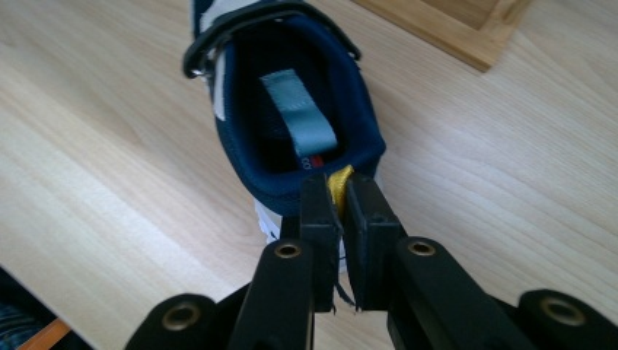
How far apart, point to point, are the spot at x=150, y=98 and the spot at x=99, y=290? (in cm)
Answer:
approx 14.0 centimetres
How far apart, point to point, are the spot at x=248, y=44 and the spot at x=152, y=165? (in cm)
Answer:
approx 11.7 centimetres
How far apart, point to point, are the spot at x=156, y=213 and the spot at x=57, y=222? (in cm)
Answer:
approx 7.2 centimetres
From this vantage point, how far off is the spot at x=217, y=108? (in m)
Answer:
The camera is 0.145 metres from the spot at x=217, y=108.
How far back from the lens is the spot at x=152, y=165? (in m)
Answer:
Looks like 0.227 metres.
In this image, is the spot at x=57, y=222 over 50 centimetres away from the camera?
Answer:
No
